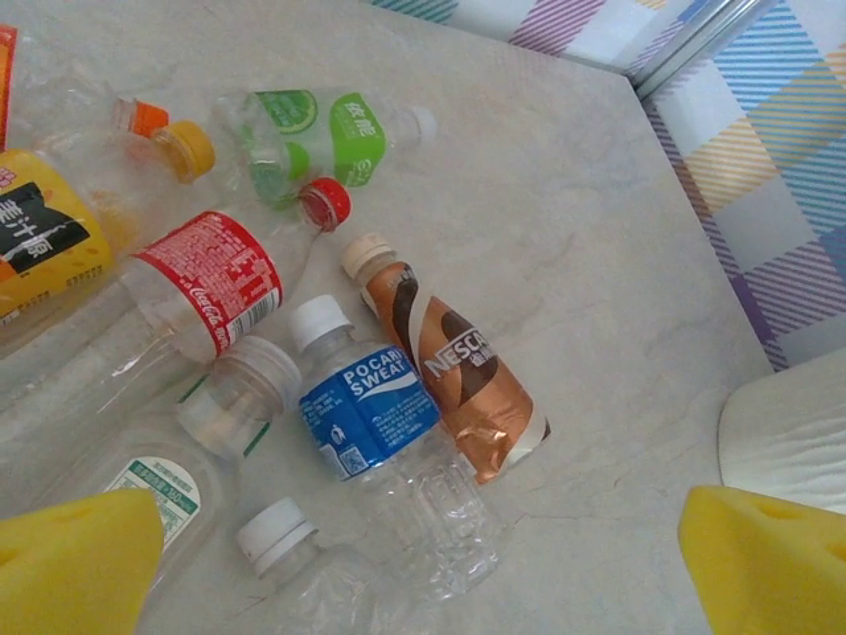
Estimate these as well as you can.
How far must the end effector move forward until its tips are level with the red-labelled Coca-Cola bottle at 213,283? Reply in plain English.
About 14.9 centimetres.
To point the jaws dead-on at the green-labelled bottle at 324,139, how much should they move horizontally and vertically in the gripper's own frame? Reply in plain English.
Move 5.4 centimetres to the left and 3.3 centimetres up to align with the green-labelled bottle at 324,139.
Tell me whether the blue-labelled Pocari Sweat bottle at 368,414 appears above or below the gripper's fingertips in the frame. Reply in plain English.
In the frame, the blue-labelled Pocari Sweat bottle at 368,414 is above the gripper's fingertips.
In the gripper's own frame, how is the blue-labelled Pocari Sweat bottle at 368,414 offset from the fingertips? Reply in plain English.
In the end effector's own frame, reaching the blue-labelled Pocari Sweat bottle at 368,414 takes a move of 2.3 centimetres to the left, 7.5 centimetres down and 13.2 centimetres forward.
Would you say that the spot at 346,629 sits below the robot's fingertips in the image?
Yes.
